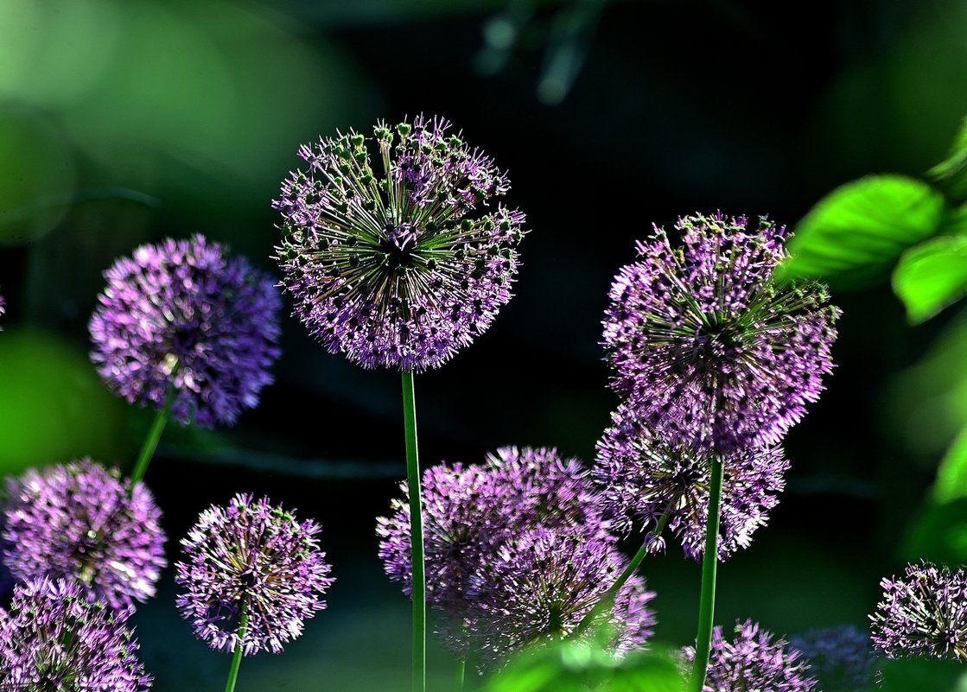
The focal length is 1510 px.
open gripper how much for the small allium sphere at 397,244? 10.4 cm
Not the pixel distance, the real one: how far is the green flower stem at 624,574 from the small allium sphere at 397,244? 17.0 cm
